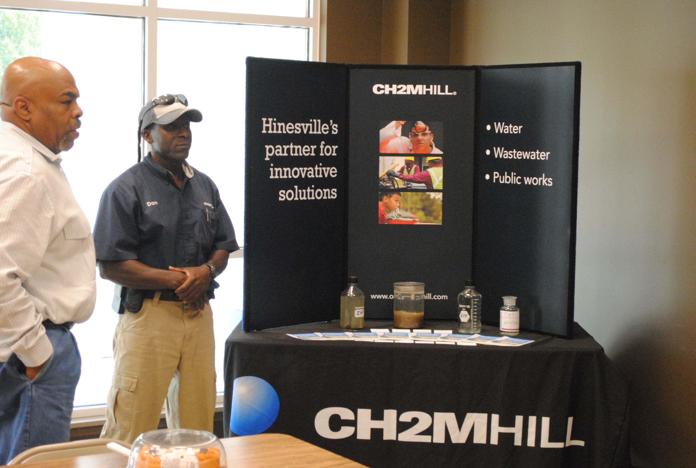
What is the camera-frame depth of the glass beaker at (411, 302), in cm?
576.0
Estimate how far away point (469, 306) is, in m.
5.587
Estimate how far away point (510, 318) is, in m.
5.545
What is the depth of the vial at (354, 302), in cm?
566.2
